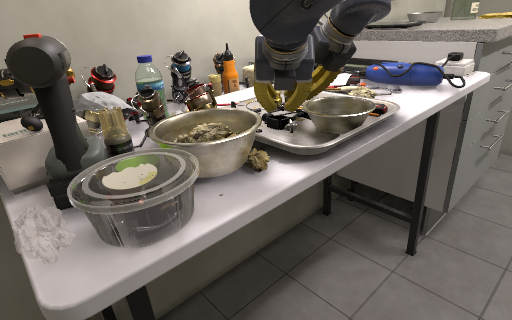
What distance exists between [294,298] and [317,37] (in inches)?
37.64

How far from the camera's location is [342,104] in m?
0.685

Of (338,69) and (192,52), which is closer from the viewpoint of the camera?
(338,69)

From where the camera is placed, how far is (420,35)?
1.190m

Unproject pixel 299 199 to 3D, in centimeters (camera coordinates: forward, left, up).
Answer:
(155.8, -21.1, -19.2)

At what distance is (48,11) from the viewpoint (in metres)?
0.709

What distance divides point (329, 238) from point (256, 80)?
1.133 metres

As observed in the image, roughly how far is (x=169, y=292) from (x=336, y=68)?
0.972 m

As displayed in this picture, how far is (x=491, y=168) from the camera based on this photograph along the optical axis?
1959mm

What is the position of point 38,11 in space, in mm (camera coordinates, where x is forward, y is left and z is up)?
(697, 472, 322)

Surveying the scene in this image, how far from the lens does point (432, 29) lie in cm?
116.3

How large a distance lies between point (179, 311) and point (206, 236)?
953 mm

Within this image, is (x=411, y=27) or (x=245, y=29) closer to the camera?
(x=245, y=29)

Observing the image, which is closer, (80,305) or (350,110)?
(80,305)

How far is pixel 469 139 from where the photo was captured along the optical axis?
4.139 ft

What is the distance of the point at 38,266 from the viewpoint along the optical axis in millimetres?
346

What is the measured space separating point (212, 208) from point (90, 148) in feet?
0.649

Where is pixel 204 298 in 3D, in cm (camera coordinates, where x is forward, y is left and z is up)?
(122.7, 19.7, -52.9)

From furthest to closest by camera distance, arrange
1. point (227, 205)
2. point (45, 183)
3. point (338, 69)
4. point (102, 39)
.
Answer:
point (102, 39)
point (338, 69)
point (45, 183)
point (227, 205)

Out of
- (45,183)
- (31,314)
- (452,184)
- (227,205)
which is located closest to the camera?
(227,205)

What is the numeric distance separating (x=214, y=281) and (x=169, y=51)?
0.893m

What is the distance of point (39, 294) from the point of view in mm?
310

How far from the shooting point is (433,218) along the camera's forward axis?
1459 mm
